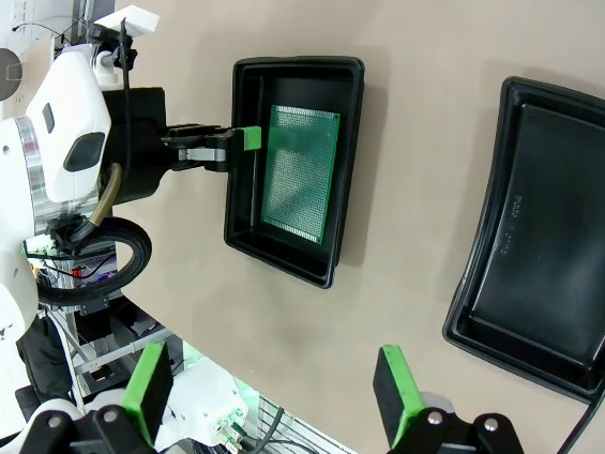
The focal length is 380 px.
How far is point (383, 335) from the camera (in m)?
0.330
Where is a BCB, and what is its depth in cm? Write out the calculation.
Location: (300, 172)
Edges: (291, 232), (306, 109)
Span in pixels = √((306 - 291)² + (232 - 109)²) = 124 px
Actual span ≈ 11.9 cm
Distance = focal length · actual span / span in pixels = 380 · 11.9 / 124 = 36.5 cm
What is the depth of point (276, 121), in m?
0.355
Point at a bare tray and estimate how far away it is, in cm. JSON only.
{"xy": [541, 238], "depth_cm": 21.9}
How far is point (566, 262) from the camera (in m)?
0.208
